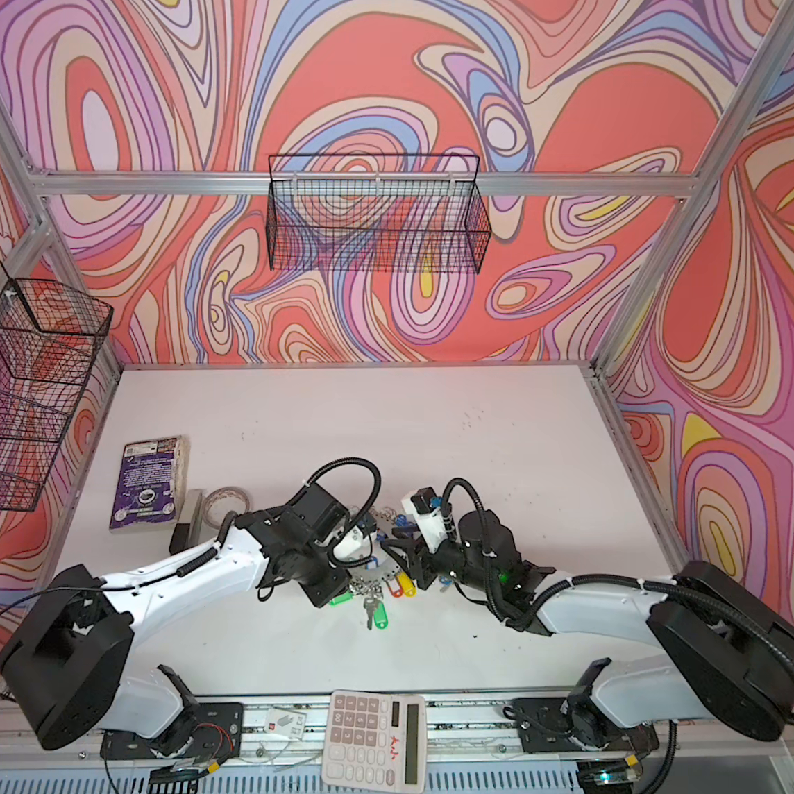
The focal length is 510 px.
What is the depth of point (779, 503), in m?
0.78
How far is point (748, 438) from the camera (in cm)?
83.0
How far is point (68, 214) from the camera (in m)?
0.97
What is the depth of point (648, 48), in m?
0.80
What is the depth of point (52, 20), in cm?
74.7
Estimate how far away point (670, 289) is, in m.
1.04
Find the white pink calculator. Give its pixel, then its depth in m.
(372, 741), 0.720 m
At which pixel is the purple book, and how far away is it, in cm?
(150, 492), 97.5 cm
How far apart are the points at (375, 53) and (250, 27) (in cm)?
19.5
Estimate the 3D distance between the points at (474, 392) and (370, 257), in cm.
41.4
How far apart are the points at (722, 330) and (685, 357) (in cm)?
11.2
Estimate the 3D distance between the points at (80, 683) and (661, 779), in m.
0.77
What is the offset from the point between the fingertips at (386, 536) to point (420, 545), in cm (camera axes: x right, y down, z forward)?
4.2, -0.8, -8.8
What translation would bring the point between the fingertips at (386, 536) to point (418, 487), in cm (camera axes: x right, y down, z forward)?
4.2, -9.4, -7.7
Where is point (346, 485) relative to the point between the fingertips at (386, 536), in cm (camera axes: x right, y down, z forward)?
-6.9, -10.5, -13.2
